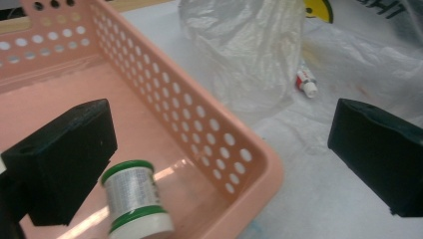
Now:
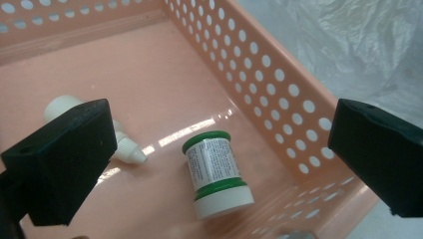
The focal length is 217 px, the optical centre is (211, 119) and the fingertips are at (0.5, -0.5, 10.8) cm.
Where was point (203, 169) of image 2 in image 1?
[116, 200]
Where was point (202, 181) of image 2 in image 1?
[114, 214]
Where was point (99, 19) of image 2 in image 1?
[42, 63]
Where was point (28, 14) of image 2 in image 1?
out of view
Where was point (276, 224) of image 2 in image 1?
out of view
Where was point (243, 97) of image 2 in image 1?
[171, 125]
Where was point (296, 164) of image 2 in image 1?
[224, 185]
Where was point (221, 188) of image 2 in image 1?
[132, 218]
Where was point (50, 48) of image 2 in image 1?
out of view
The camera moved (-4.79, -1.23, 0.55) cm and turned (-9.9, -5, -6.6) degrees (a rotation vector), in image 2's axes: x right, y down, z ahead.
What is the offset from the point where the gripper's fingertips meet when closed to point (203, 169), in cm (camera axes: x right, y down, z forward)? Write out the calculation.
Same point in image 1: (116, 200)
Lens distortion: small
With the camera's turn undone = (116, 200) rotated by (9.9, 5, 6.6) degrees = (135, 148)
Parallax in x = 135 − 203 = -68 px
Pixels from centre = 135 − 211 = -76 px
Depth = (focal length × move right − pixels from centre × move ahead) ÷ parallax = (217 × (-4.79) − (-76) × 0.55) ÷ (-68) = (-1039.43 − (-41.8)) ÷ (-68) = -997.63 ÷ (-68) = 14.7 cm
Right of the camera = (x − centre x) × depth ÷ focal length = (203 − 211) × 14.7 ÷ 217 = -0.5 cm
Down from the camera = (y − centre y) × depth ÷ focal length = (169 − 119) × 14.7 ÷ 217 = 3.4 cm
Offset = (right, down, depth) − fingertips = (-0.5, 3.4, 14.7) − (0.5, -0.5, 10.8) = (-1.0, 3.9, 3.9) cm
Between the fingers? no
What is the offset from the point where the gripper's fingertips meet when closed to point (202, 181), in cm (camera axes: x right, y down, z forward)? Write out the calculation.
Same point in image 1: (114, 214)
Lens distortion: small
With the camera's turn undone = (114, 214) rotated by (9.9, 5, 6.6) degrees = (133, 160)
Parallax in x = 133 − 202 = -69 px
Pixels from centre = 133 − 211 = -78 px
Depth = (focal length × move right − pixels from centre × move ahead) ÷ parallax = (217 × (-4.79) − (-78) × 0.55) ÷ (-69) = (-1039.43 − (-42.9)) ÷ (-69) = -996.53 ÷ (-69) = 14.4 cm
Right of the camera = (x − centre x) × depth ÷ focal length = (202 − 211) × 14.4 ÷ 217 = -0.6 cm
Down from the camera = (y − centre y) × depth ÷ focal length = (181 − 119) × 14.4 ÷ 217 = 4.1 cm
Offset = (right, down, depth) − fingertips = (-0.6, 4.1, 14.4) − (0.5, -0.5, 10.8) = (-1.1, 4.6, 3.6) cm
Between the fingers? no
